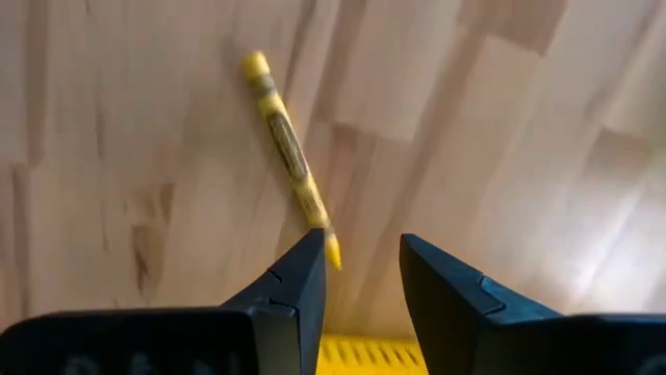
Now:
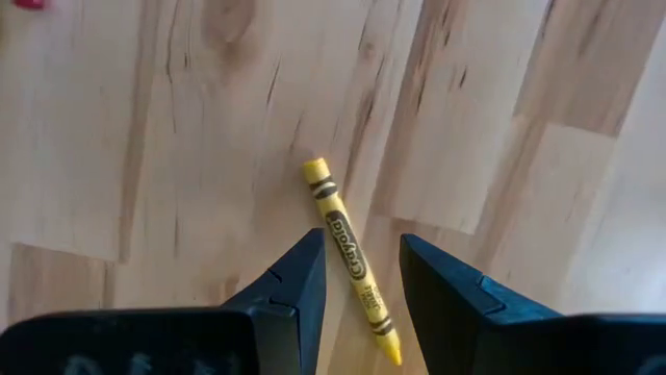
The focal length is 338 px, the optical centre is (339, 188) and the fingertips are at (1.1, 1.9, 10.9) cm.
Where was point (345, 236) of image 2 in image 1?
[286, 138]
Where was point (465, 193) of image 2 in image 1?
[405, 102]
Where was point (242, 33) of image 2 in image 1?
out of view
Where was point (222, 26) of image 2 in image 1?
out of view
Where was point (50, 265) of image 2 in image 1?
out of view
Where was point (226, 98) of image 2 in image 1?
out of view
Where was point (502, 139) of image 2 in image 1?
[443, 47]
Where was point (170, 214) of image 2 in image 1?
[89, 110]
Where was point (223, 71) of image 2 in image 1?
out of view
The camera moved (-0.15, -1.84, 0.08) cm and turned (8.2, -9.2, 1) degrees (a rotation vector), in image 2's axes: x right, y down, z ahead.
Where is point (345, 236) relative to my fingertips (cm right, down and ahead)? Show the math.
Match in image 1: (286, 138)
Lens distortion: small
With the camera's turn undone = (286, 138) rotated by (-8.2, 9.2, -1) degrees = (341, 188)
Disparity in y = 188 - 236 = -48 px
Pixels from centre = 188 - 188 = 0 px
Depth = (focal length * move down - pixels from centre * move ahead) / disparity = (338 * (-1.84) - 0 * 0.08) / (-48) = (-621.92 - 0) / (-48) = -621.92 / (-48) = 13.0 cm
Right of the camera = (x - centre x) * depth / focal length = (345 - 339) * 13.0 / 338 = 0.2 cm
Down from the camera = (y - centre y) * depth / focal length = (236 - 188) * 13.0 / 338 = 1.8 cm
From the fingertips = (right, down, depth) - fingertips = (0.2, 1.8, 13.0) - (1.1, 1.9, 10.9) = (-0.9, -0.1, 2.1) cm
Is that point where the fingertips would close? no
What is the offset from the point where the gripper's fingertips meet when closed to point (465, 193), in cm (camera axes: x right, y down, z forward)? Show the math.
Match in image 1: (405, 102)
Lens distortion: small
With the camera's turn undone = (405, 102) rotated by (-8.2, 9.2, -1) degrees = (460, 148)
Disparity in y = 148 - 193 = -45 px
Pixels from centre = 148 - 188 = -40 px
Depth = (focal length * move down - pixels from centre * move ahead) / disparity = (338 * (-1.84) - (-40) * 0.08) / (-45) = (-621.92 - (-3.2)) / (-45) = -618.72 / (-45) = 13.7 cm
Right of the camera = (x - centre x) * depth / focal length = (465 - 339) * 13.7 / 338 = 5.1 cm
Down from the camera = (y - centre y) * depth / focal length = (193 - 188) * 13.7 / 338 = 0.2 cm
From the fingertips = (right, down, depth) - fingertips = (5.1, 0.2, 13.7) - (1.1, 1.9, 10.9) = (4.0, -1.7, 2.8) cm
Is that point where the fingertips would close? no
